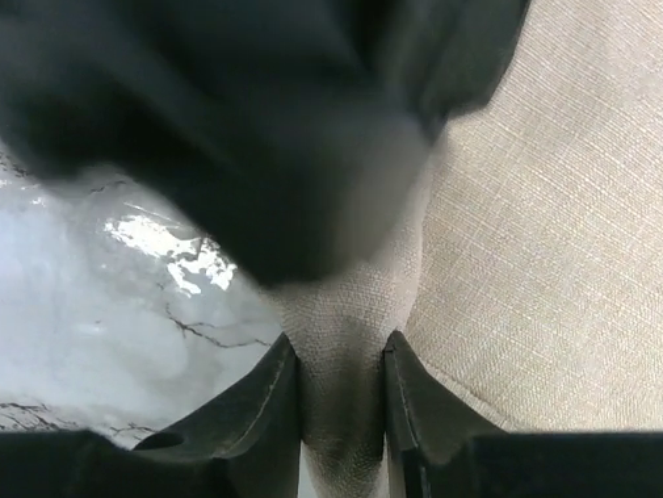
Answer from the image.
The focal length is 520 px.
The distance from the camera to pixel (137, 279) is 15.2 centimetres.
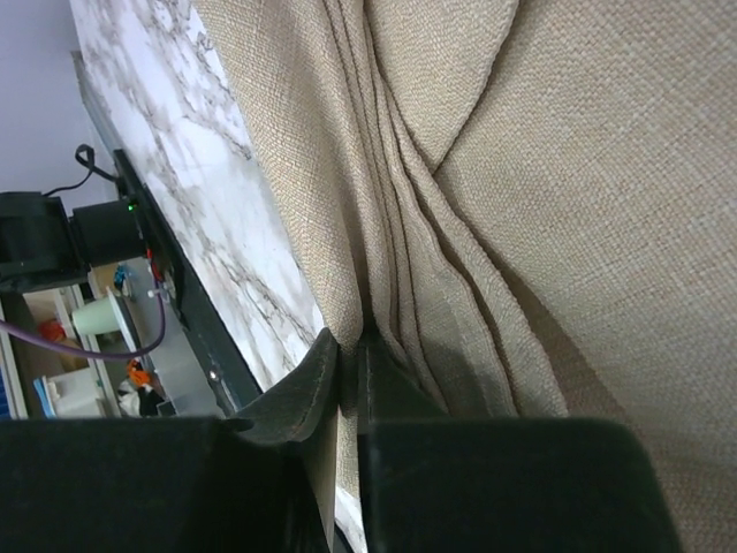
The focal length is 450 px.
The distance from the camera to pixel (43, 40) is 55.5 centimetres.
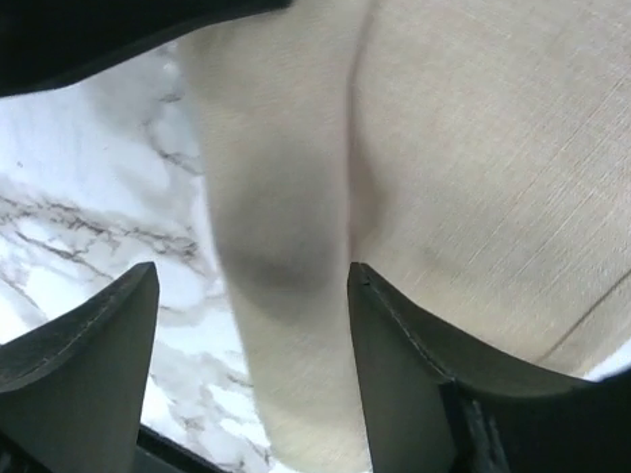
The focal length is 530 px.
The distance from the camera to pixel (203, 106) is 15.9 centimetres.
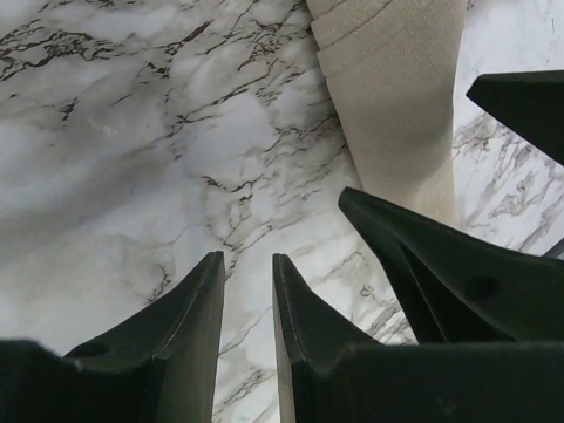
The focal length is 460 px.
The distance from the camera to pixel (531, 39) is 31.6 centimetres.
